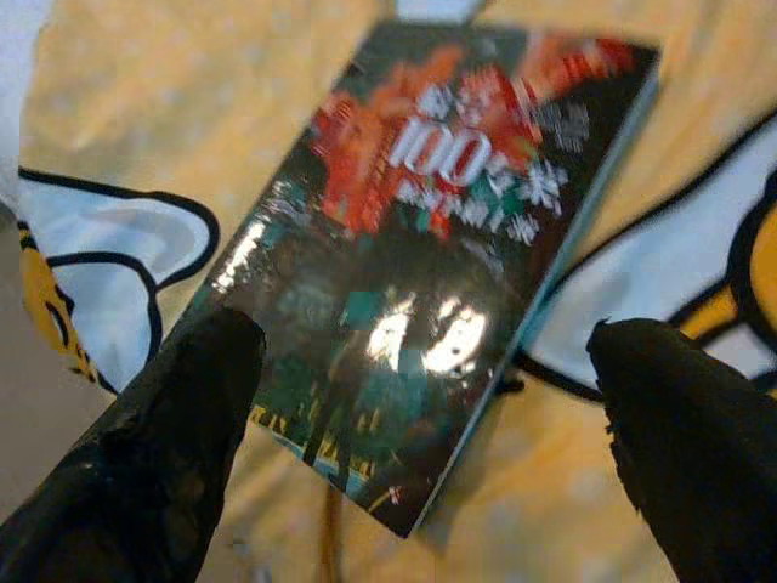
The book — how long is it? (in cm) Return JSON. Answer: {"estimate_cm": 18.7}
